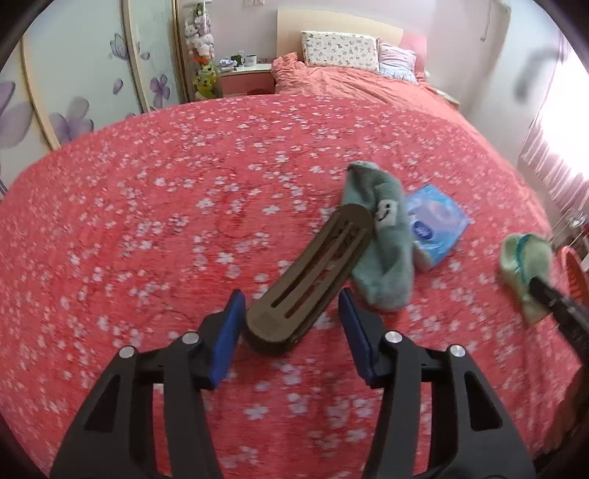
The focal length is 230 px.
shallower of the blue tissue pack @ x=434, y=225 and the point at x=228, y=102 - the blue tissue pack @ x=434, y=225
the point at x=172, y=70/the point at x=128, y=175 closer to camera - the point at x=128, y=175
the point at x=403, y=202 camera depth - 13.7 centimetres
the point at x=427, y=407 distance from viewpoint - 9.0 centimetres
